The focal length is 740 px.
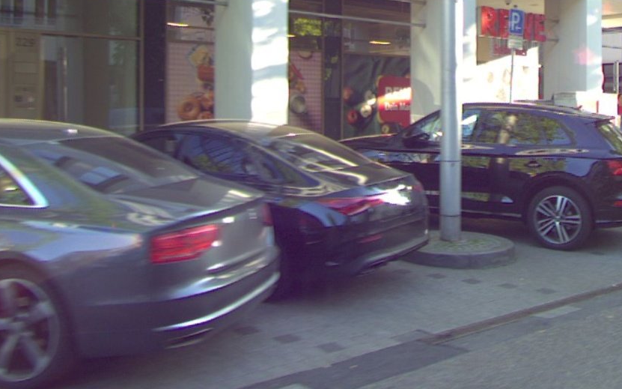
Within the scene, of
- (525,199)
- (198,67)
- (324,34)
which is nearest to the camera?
(525,199)

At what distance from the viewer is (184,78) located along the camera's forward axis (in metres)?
13.5

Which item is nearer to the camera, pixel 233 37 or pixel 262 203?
pixel 262 203

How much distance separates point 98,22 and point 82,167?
989 centimetres

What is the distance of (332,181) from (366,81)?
10078 millimetres

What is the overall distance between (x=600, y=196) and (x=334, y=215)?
3856mm

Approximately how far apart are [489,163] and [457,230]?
3.97ft

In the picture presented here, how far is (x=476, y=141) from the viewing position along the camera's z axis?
9122 millimetres

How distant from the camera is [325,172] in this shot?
632 centimetres

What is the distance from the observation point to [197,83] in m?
13.6

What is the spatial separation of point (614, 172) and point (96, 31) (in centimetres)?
841

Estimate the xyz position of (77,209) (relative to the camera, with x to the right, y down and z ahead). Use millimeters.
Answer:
(-1359, 75, 4469)

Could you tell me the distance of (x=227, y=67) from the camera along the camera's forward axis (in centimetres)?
1047

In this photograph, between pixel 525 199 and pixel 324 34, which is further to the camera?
pixel 324 34

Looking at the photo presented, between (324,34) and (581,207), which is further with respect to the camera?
(324,34)

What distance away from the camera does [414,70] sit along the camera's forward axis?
43.0ft

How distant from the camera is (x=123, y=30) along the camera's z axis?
13089 mm

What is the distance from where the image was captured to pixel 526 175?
8781mm

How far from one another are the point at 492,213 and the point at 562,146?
1207 mm

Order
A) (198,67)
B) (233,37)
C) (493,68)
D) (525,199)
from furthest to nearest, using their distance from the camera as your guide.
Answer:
(493,68) > (198,67) > (233,37) > (525,199)

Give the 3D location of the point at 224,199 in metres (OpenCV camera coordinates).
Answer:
(-0.53, 0.03, 4.74)

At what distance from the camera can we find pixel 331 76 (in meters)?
15.4

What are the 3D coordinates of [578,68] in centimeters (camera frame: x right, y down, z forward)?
(552, -247, 1483)
